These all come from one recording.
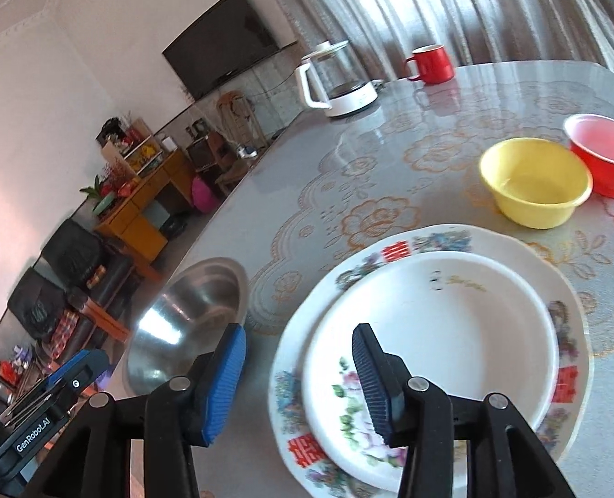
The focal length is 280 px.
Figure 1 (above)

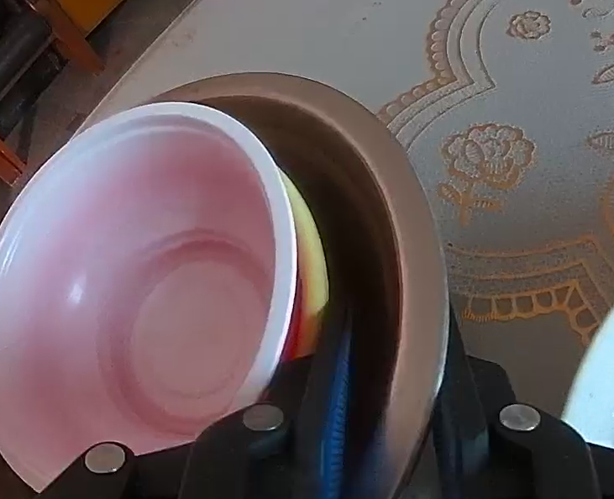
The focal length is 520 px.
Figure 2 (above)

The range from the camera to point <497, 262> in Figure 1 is 15 centimeters.
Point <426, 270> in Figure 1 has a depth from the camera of 18 centimeters.
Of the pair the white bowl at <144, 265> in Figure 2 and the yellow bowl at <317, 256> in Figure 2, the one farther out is the white bowl.
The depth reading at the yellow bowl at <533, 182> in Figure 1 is 20 centimeters.
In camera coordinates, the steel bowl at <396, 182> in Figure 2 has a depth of 12 centimeters.
